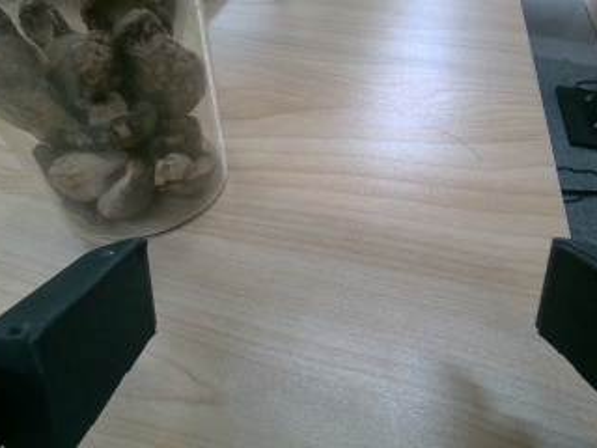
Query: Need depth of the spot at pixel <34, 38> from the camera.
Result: 9.3 centimetres.
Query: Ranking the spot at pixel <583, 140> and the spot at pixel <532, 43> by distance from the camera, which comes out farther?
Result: The spot at pixel <532, 43>.
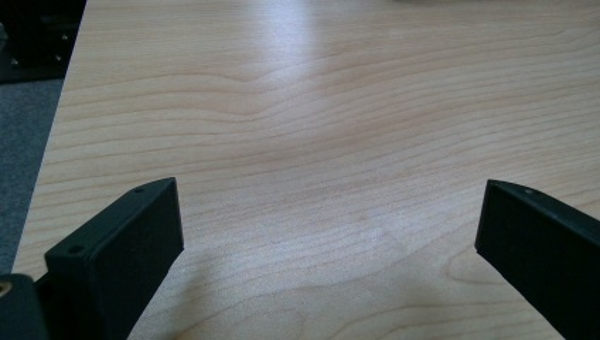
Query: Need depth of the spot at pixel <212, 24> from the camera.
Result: 19.3 centimetres.
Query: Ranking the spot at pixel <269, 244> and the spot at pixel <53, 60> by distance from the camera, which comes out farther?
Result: The spot at pixel <53, 60>.
